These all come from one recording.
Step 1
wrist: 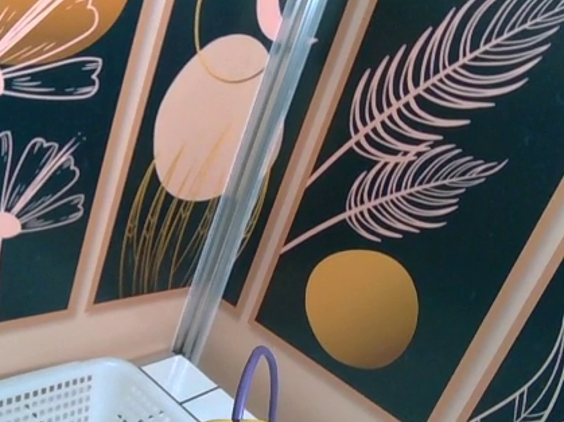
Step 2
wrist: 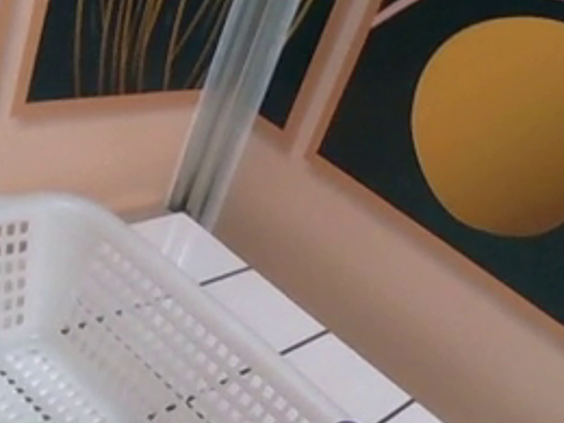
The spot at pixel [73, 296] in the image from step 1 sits 698 millimeters from the camera.
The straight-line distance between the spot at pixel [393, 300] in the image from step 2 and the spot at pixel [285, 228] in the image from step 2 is 135 millimeters.
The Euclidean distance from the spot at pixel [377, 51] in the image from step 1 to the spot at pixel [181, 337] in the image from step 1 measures 573 millimeters.
